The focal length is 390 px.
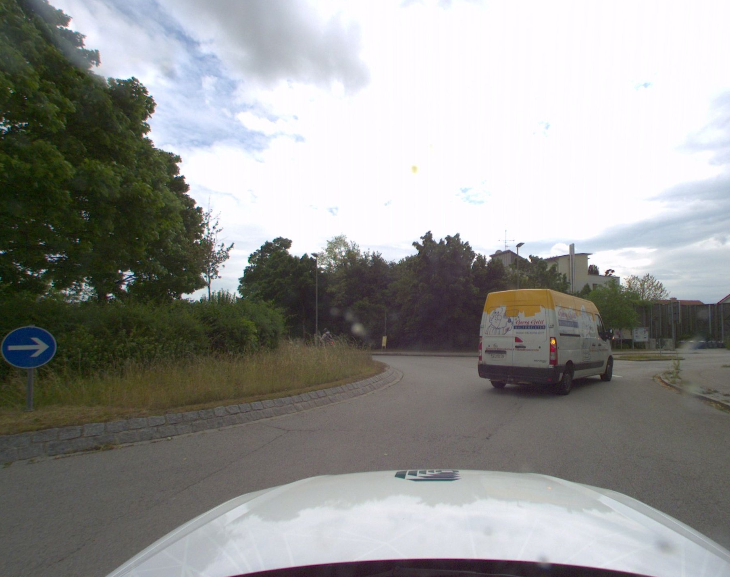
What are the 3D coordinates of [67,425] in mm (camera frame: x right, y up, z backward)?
(-3649, -1703, -5356)

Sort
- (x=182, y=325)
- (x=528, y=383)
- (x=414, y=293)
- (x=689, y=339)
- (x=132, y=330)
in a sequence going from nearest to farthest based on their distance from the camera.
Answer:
1. (x=528, y=383)
2. (x=132, y=330)
3. (x=182, y=325)
4. (x=414, y=293)
5. (x=689, y=339)

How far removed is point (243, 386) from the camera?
7.53 metres

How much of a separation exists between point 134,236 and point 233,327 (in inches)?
129

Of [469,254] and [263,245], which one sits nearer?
[469,254]

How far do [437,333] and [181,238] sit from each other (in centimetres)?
2269

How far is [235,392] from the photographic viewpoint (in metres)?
7.32

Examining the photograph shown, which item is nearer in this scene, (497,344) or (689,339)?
(497,344)

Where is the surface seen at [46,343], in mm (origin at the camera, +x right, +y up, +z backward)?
(-4567, -826, -6419)

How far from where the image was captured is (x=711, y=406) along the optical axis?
22.5 ft

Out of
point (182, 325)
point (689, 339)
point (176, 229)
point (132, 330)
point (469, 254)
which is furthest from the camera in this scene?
point (689, 339)

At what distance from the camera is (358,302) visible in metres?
36.0

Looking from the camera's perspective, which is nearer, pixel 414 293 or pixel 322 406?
pixel 322 406

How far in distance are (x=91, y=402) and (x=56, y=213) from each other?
3.28 meters

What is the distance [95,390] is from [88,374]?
1449 millimetres

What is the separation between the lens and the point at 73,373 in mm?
8403

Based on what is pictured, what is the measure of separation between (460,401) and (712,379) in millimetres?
8737

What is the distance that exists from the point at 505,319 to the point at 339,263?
30.6m

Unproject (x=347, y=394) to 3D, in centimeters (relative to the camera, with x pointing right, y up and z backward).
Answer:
(-34, -227, -844)

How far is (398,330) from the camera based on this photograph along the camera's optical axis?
32.4 m

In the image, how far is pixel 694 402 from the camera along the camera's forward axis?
7.22m

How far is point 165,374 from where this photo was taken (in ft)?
27.7

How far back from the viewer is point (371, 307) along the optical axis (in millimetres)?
34591
